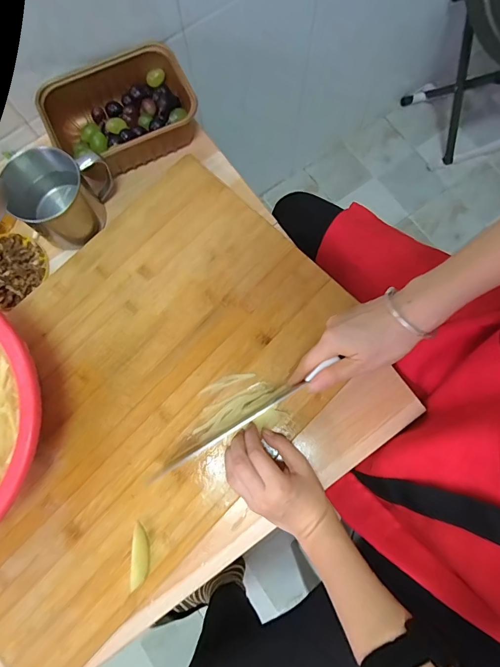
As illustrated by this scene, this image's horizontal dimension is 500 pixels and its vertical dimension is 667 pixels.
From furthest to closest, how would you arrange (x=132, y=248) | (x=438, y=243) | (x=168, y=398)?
(x=438, y=243)
(x=132, y=248)
(x=168, y=398)

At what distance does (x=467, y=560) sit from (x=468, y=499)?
5.6cm

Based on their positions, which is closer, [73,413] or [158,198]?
[73,413]

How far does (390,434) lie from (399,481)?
0.172ft

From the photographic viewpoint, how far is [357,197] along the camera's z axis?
3.637ft

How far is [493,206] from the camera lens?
1.06 meters

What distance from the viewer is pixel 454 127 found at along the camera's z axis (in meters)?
1.01

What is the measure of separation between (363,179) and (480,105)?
1.355 ft

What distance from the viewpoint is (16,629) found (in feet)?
1.29

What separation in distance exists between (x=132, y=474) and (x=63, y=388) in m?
0.13

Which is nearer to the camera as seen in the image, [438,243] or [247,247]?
[247,247]

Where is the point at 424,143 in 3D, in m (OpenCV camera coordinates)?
(0.505, -0.551, 1.074)

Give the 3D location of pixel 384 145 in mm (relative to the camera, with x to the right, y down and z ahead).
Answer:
(397, -555, 1093)

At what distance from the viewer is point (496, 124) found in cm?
109.6

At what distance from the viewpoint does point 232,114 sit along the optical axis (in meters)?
0.97

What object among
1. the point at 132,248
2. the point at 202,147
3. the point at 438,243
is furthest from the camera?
the point at 438,243

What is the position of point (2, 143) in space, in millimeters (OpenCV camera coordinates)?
(-333, -256, 498)

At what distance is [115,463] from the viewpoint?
16.44 inches

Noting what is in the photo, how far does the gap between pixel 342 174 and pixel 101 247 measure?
85.7 cm

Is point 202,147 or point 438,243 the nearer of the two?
point 202,147

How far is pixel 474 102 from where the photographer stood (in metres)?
1.10

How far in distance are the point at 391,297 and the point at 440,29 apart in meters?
1.09

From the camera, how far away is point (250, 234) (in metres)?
0.48
